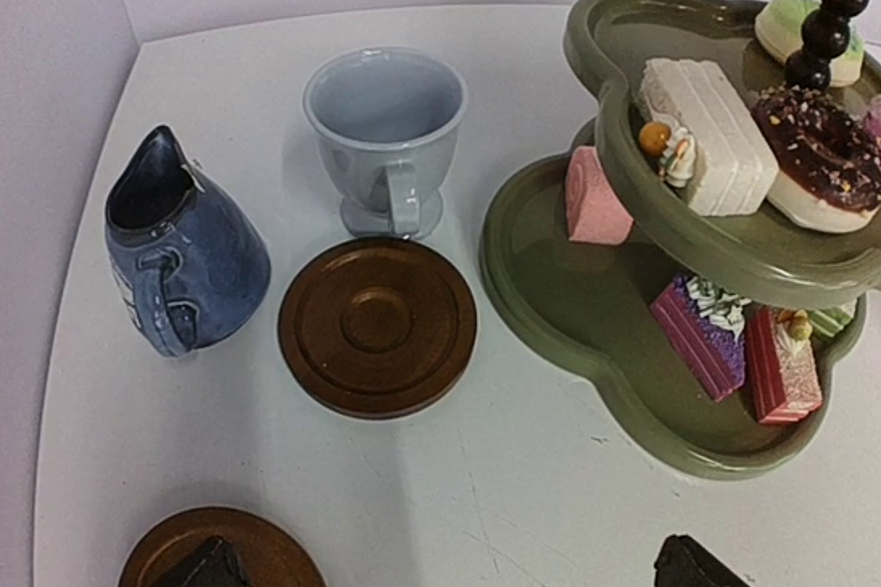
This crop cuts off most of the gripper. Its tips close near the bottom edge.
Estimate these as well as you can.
Q: Checking alignment with the dark-blue cup: does the arm go left or right?
A: left
Q: Where is the brown saucer at column 377, row 315 left-right relative to the gripper fingers, and how far? (Unit: cm) Leave out the unit. Positive means right.
A: -4.2
Q: Tool tip moves 40cm along its heading. Still short of the dark-blue cup afterwards? Answer yes or no.
A: no
Q: How far does the brown saucer at column 377, row 315 lie from the point of view of this shot? (Unit: cm) Leave out the unit.
A: 30.2
